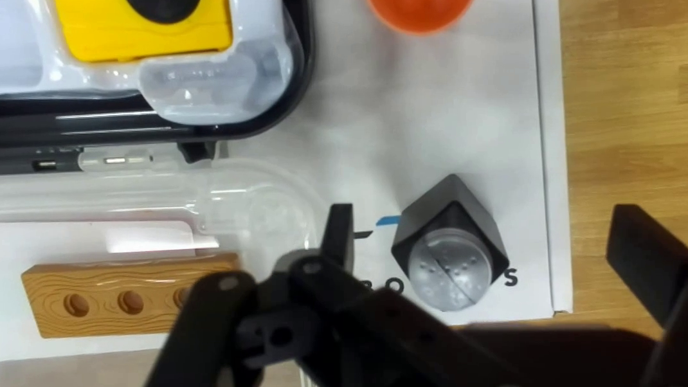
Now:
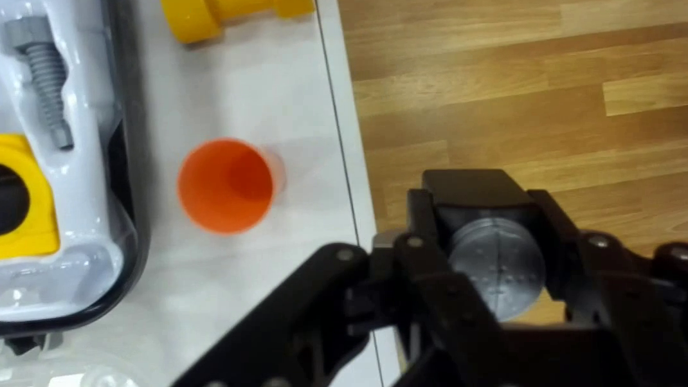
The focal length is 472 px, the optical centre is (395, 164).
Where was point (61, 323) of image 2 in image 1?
[231, 132]
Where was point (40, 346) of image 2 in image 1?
[211, 155]
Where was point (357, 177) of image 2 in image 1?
[546, 0]
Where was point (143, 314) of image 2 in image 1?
[298, 144]
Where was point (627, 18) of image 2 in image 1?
out of view
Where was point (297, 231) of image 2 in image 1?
[467, 64]
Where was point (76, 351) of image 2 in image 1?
[233, 175]
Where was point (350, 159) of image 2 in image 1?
out of view
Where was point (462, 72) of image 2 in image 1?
out of view
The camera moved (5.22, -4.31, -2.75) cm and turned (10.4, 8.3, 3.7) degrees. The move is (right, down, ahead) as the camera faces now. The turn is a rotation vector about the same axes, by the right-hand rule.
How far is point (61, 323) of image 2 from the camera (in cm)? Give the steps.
Match in image 1: (231, 132)
Lens distortion: small
Corrected for the turn = (231, 132) rotated by (-10.4, -8.3, -3.7) degrees = (149, 233)
Shift in y = 233 − 323 = -90 px
Pixels from centre = 233 − 164 = 69 px
Depth = (focal length × move down − pixels from centre × move ahead) ÷ shift = (472 × (-4.31) − 69 × (-2.75)) ÷ (-90) = (-2034.32 − (-189.75)) ÷ (-90) = -1844.57 ÷ (-90) = 20.5 cm
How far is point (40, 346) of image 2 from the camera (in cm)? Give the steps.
Match in image 1: (211, 155)
Lens distortion: small
Corrected for the turn = (211, 155) rotated by (-10.4, -8.3, -3.7) degrees = (126, 259)
Shift in y = 259 − 346 = -87 px
Pixels from centre = 259 − 164 = 95 px
Depth = (focal length × move down − pixels from centre × move ahead) ÷ shift = (472 × (-4.31) − 95 × (-2.75)) ÷ (-87) = (-2034.32 − (-261.25)) ÷ (-87) = -1773.07 ÷ (-87) = 20.4 cm
